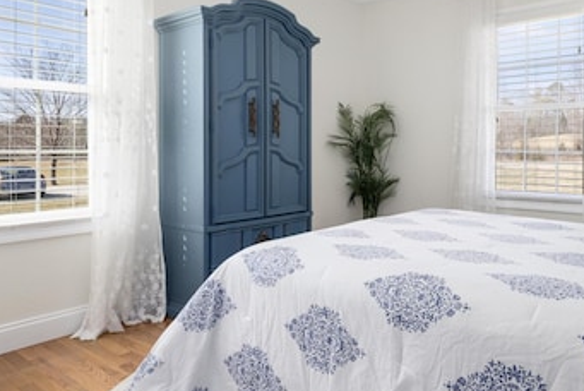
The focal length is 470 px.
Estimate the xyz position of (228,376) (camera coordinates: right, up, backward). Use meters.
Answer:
(-0.20, -0.64, -1.82)

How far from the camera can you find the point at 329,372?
1.47 meters

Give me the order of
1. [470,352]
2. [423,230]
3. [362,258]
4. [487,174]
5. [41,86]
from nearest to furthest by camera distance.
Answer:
[470,352] → [362,258] → [423,230] → [41,86] → [487,174]

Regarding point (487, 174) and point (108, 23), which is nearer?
point (108, 23)

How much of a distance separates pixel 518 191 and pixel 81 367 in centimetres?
323

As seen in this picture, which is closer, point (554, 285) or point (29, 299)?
point (554, 285)

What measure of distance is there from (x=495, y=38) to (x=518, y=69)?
0.33 meters

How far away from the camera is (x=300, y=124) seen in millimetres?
3582

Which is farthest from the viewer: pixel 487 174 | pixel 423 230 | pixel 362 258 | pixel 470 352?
pixel 487 174

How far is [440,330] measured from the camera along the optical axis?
1218 millimetres

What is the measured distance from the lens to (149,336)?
120 inches

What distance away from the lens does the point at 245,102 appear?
3225 millimetres

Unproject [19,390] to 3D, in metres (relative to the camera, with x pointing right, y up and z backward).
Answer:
(-1.20, -0.87, -2.51)

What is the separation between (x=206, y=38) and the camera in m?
3.00

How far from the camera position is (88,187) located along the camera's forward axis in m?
3.21

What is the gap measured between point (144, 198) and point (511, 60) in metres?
3.04

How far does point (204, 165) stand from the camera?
10.1 feet

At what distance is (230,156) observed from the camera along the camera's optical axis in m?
3.17

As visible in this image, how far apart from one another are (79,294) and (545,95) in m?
3.62

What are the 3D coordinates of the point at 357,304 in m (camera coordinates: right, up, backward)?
(0.21, -0.32, -1.42)

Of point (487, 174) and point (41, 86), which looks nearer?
point (41, 86)

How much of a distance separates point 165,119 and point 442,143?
7.84 feet

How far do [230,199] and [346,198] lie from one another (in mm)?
1814
